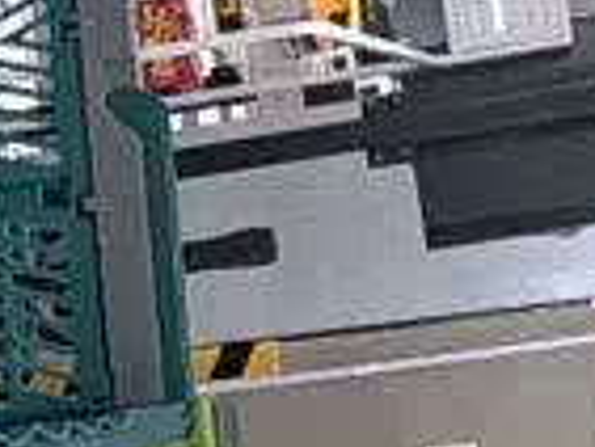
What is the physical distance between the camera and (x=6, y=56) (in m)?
0.492

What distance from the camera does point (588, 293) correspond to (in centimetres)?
212.6

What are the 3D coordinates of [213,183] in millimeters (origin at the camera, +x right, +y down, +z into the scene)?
(-216, -98, 2343)

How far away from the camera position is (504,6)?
1518 millimetres

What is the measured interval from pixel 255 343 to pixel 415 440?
447mm

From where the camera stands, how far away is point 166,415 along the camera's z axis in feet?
1.387

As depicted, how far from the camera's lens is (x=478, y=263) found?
85.67 inches

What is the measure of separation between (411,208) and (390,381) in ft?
1.373

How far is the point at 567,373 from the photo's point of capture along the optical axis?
81.75 inches

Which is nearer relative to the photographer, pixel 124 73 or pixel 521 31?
pixel 124 73

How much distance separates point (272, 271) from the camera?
2254mm

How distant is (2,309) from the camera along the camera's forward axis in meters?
0.479

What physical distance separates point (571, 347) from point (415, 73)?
88.0 cm

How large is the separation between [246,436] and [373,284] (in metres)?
0.476

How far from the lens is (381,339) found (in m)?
2.179

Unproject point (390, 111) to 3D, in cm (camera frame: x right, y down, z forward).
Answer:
(14.3, -17.0, 143.9)

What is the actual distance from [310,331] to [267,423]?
0.245 m

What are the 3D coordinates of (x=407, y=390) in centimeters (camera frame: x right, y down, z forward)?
(25.6, 39.2, 212.9)

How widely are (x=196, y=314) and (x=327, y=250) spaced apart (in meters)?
0.359
